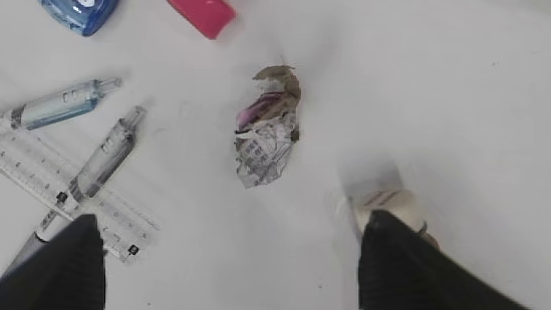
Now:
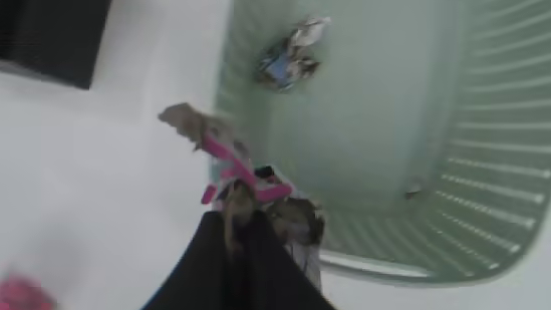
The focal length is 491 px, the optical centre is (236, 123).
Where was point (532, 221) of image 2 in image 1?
out of view
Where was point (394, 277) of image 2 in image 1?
out of view
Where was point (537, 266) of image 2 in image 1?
out of view
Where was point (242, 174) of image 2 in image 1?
moved
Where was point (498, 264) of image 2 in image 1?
out of view
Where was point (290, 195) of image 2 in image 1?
moved
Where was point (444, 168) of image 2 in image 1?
out of view
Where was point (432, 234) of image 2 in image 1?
out of view
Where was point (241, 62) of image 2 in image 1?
out of view
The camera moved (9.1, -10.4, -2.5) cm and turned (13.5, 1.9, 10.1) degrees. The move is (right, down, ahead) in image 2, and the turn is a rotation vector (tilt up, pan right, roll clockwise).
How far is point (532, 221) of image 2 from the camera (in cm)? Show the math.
Match in image 1: out of view, so can't triangulate
Estimated depth ≈ 21.8 cm
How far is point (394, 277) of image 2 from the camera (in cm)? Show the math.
Match in image 1: out of view, so can't triangulate
Estimated depth ≈ 20.9 cm
